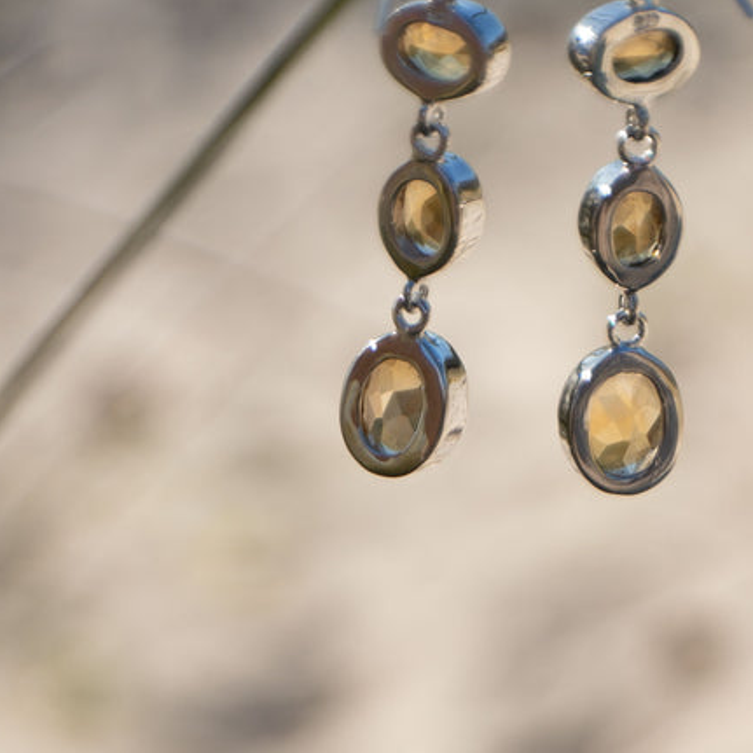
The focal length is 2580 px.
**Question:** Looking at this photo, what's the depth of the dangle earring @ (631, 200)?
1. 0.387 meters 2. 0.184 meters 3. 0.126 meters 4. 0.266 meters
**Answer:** 2

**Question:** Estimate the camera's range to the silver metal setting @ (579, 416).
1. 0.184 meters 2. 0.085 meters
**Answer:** 1

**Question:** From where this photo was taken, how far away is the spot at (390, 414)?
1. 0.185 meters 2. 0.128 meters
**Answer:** 1

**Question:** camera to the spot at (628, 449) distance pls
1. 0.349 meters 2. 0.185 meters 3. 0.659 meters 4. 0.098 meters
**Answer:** 2

